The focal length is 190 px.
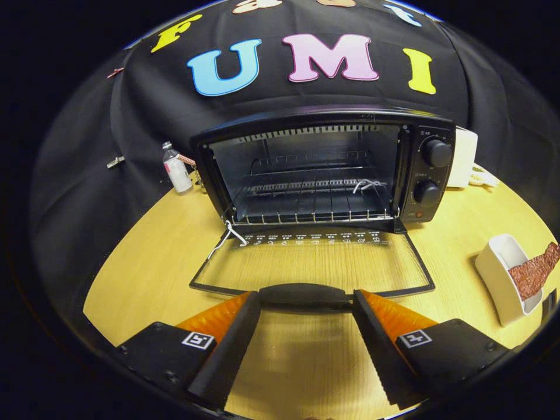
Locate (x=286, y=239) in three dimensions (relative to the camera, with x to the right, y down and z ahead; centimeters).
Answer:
(0.9, 5.1, 28.5)

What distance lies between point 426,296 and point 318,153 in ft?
1.202

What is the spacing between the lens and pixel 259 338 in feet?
0.532

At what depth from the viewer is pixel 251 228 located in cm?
27.1

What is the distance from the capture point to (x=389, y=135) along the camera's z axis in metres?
0.198

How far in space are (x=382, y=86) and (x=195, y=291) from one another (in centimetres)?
91.7

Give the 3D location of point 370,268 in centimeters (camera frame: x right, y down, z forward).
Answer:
(11.1, 8.4, 21.0)

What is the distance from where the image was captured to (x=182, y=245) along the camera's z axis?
326mm

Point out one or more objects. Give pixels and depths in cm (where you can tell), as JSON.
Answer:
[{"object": "pale wooden table", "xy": [159, 256], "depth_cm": 31.0}, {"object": "white string", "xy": [233, 231]}, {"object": "white rectangular dish", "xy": [494, 274]}, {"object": "wire rack", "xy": [305, 186]}, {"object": "white appliance", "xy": [463, 157]}, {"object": "small clear plastic bottle", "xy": [177, 168]}]

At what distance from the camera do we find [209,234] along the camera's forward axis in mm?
337

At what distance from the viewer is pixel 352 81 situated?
0.537 metres

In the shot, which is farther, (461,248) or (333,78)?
(333,78)

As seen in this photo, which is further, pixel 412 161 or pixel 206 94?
pixel 206 94

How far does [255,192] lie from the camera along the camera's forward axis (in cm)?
34.8

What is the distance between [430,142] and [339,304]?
22.0 centimetres

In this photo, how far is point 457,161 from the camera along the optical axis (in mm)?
262

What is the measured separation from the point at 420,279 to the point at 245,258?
24.1cm

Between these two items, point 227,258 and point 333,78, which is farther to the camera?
point 333,78
